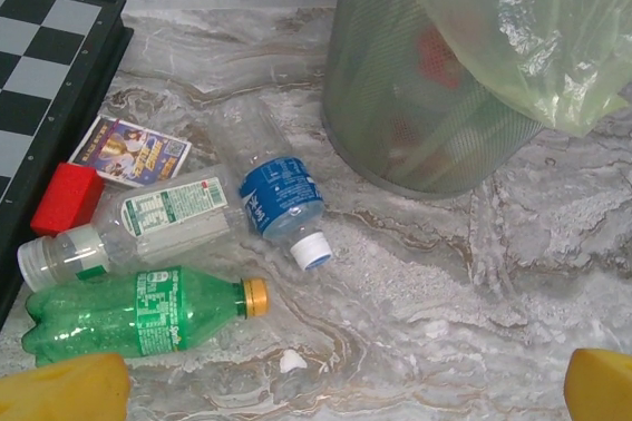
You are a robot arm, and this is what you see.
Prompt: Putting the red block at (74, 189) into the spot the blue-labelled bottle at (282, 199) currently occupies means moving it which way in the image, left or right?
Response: right

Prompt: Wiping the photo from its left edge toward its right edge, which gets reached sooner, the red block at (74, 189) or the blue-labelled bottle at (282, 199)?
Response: the red block

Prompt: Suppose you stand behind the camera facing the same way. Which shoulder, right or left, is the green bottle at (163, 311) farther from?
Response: right

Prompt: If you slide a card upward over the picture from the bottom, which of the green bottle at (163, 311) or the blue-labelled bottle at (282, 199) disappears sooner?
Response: the green bottle

